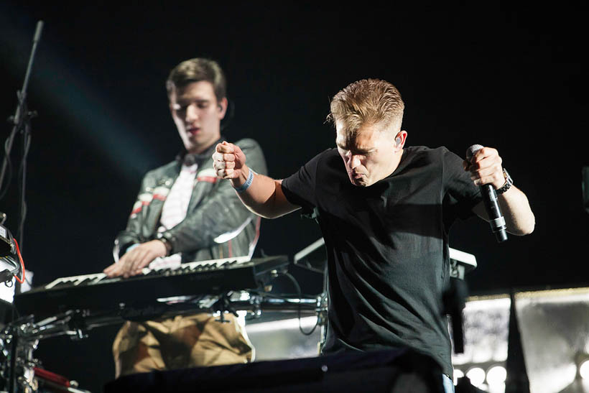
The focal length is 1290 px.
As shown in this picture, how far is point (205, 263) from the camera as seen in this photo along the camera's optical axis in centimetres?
780

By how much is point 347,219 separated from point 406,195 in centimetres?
24

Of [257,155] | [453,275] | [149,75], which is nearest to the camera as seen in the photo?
[453,275]

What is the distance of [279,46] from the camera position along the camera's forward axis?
39.5ft

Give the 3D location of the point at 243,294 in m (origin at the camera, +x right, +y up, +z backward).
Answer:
(-0.32, -0.60, -7.95)

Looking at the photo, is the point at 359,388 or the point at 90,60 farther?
the point at 90,60

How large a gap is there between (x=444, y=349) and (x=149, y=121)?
321 inches

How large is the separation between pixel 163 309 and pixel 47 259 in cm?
452

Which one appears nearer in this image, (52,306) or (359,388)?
(359,388)

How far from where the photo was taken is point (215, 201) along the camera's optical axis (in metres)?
9.55

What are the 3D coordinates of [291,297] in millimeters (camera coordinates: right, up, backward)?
(-21, -643, -8172)

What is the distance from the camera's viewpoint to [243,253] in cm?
993

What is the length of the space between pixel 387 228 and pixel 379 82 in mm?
587

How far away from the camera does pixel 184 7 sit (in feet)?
40.7

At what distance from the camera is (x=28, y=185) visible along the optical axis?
12.5 meters

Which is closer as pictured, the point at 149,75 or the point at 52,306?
the point at 52,306

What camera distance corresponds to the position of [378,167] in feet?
15.3

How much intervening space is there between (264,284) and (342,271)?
10.4 ft

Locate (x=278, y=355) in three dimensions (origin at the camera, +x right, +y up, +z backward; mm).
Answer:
(-128, -1268, -10227)

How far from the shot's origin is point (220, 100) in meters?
11.3

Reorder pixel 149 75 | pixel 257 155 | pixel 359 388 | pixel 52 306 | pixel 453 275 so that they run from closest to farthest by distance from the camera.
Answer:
pixel 359 388 → pixel 453 275 → pixel 52 306 → pixel 257 155 → pixel 149 75

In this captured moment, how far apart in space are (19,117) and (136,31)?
367cm

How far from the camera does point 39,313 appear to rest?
796 centimetres
